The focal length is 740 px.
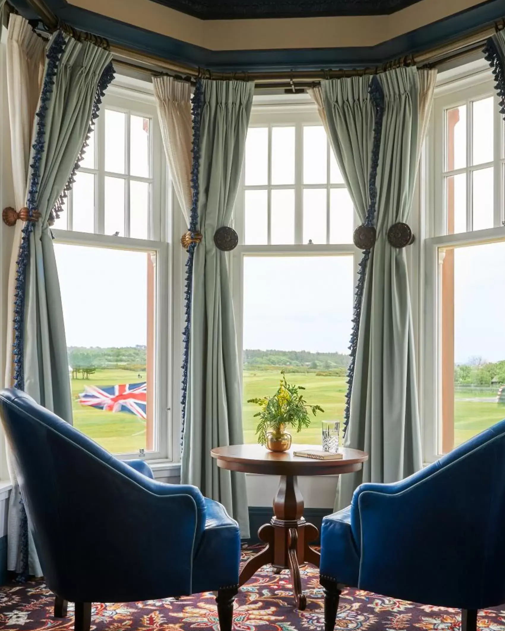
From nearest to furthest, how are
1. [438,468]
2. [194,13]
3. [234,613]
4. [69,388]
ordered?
[438,468], [234,613], [69,388], [194,13]

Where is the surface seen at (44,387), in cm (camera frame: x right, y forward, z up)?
(-107, 386, -37)

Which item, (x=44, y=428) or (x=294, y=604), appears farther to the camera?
(x=294, y=604)

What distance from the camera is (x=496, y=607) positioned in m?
3.41

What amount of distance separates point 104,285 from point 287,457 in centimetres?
169

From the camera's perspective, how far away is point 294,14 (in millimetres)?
4652

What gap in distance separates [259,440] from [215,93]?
7.23 ft

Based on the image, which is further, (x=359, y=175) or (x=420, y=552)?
(x=359, y=175)

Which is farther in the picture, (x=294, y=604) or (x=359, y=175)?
(x=359, y=175)

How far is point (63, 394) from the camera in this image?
3.93m

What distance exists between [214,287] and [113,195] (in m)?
0.84

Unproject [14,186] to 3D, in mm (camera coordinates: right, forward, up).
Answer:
(-1255, 3938, 680)

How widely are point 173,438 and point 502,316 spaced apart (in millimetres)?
2135

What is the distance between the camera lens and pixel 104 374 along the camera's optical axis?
4.53m

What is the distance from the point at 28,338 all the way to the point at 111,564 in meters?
1.48

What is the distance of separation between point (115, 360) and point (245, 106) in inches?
70.0

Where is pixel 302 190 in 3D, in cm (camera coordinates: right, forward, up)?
(33, 483, 83)

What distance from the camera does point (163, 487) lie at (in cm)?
281

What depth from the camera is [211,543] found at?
2.85m

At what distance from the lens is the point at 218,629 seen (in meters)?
3.14

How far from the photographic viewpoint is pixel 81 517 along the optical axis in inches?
108

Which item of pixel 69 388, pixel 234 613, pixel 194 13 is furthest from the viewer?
pixel 194 13

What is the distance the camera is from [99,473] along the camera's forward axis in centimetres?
271
